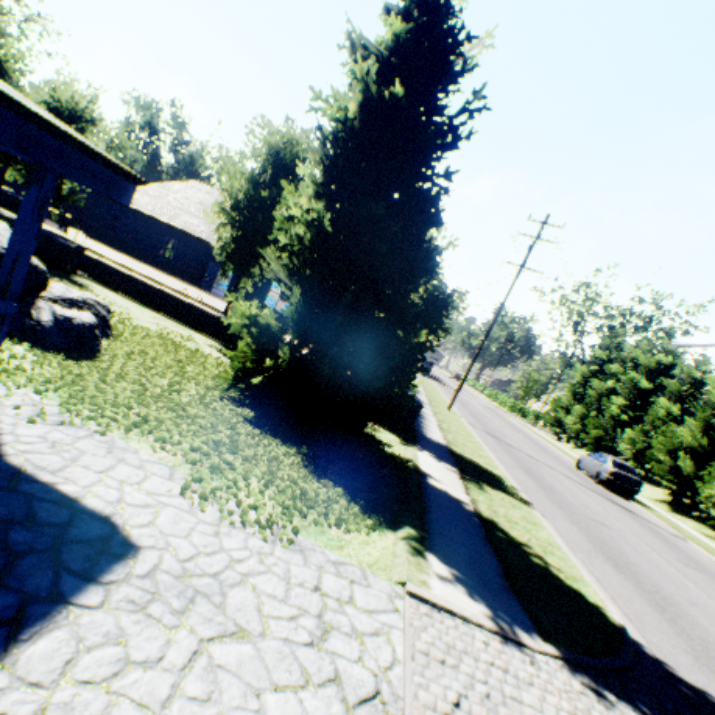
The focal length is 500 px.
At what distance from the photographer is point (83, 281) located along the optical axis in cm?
1601

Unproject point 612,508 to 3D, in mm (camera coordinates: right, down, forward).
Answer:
(10170, 6176, 21036)

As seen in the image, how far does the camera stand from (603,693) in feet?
17.4

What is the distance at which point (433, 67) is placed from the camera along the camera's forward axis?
11161 mm

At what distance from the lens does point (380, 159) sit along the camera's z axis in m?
11.2

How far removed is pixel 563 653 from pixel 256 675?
4.00 meters

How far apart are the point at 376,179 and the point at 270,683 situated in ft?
33.2

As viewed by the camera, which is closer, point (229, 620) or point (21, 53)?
point (229, 620)

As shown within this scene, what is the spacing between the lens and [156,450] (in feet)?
19.4

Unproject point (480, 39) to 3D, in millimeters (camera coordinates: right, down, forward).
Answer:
(2541, -6748, 11534)

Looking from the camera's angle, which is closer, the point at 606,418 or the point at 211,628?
the point at 211,628

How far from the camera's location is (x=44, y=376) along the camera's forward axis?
6482mm

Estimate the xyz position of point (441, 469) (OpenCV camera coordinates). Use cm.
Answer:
(202, 280, 1246)

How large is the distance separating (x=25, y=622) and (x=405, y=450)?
35.6 ft

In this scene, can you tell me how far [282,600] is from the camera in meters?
4.24

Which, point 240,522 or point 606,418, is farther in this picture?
point 606,418

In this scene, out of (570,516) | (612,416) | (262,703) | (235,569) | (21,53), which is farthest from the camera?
(612,416)

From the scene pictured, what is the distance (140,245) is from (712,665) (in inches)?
1559

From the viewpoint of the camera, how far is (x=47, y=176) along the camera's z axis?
518 cm

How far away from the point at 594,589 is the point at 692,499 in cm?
2664

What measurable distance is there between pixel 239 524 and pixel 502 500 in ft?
28.1

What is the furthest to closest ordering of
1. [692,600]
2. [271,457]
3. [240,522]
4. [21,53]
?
[21,53]
[692,600]
[271,457]
[240,522]

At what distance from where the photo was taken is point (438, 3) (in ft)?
36.9
